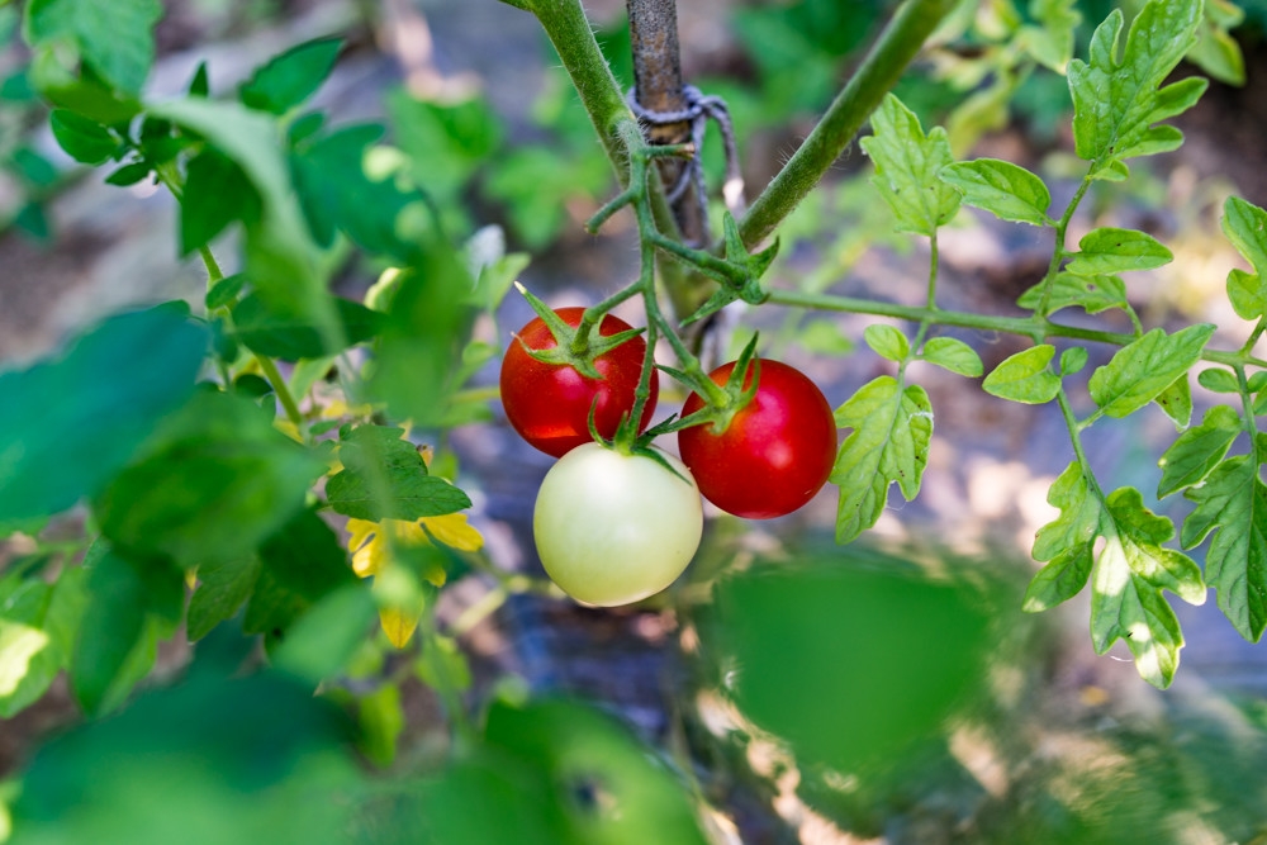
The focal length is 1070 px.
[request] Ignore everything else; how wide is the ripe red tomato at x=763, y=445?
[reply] 31 millimetres.
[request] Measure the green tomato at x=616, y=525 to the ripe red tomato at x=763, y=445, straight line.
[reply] 33 millimetres.
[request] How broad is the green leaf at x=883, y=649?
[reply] 34 millimetres.
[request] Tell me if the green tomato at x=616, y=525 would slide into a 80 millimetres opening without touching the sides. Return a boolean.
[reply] True
